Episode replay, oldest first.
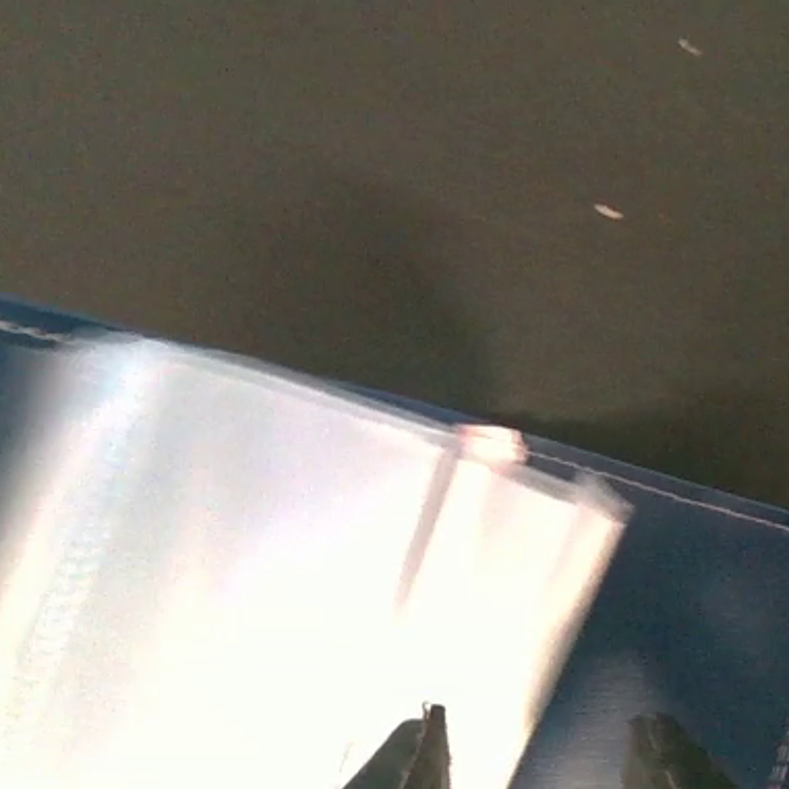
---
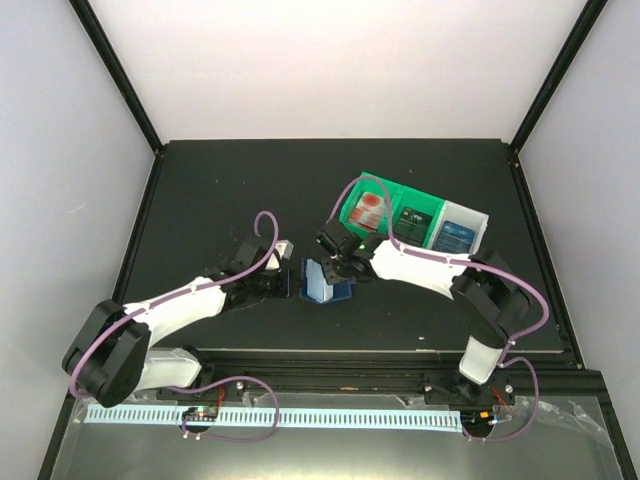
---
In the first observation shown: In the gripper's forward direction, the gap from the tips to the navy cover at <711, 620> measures 5 centimeters.
